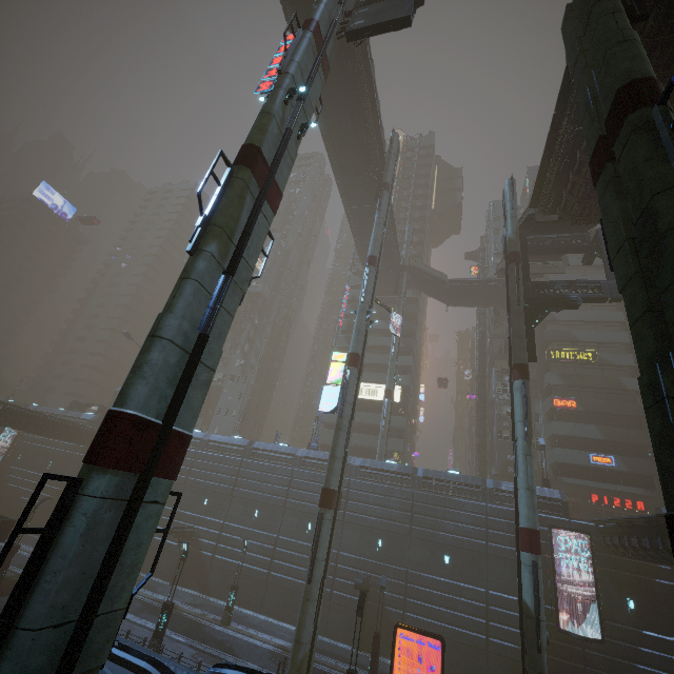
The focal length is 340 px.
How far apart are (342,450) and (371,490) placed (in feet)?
40.5

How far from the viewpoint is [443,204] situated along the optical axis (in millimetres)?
67375

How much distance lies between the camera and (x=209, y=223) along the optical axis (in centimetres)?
945

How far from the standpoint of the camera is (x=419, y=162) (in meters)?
69.4

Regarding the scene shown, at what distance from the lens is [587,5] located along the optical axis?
33.8ft

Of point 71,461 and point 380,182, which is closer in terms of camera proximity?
point 380,182

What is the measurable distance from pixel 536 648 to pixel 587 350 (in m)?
36.2

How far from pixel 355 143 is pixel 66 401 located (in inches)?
2844

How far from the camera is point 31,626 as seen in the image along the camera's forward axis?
5535 millimetres

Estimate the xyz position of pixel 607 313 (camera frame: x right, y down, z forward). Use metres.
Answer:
(34.24, -3.00, 42.72)

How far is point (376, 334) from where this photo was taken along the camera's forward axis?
54.0m

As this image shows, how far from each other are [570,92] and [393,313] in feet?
124

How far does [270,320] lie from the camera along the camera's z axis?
64125mm

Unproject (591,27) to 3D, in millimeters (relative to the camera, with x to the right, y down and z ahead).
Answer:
(7565, -9193, 10023)

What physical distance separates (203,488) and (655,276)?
3946 cm

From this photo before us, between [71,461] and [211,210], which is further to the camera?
[71,461]

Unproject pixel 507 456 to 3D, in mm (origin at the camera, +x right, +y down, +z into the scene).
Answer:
(19872, 13966, 39375)

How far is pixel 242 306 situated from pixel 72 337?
4268 centimetres

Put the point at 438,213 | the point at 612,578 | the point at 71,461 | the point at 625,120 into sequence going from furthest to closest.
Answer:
the point at 438,213
the point at 71,461
the point at 612,578
the point at 625,120

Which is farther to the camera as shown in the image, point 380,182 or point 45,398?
point 45,398

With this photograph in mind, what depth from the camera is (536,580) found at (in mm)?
15609

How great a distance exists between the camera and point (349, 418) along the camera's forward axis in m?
22.6

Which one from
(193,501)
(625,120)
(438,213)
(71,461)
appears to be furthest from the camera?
(438,213)
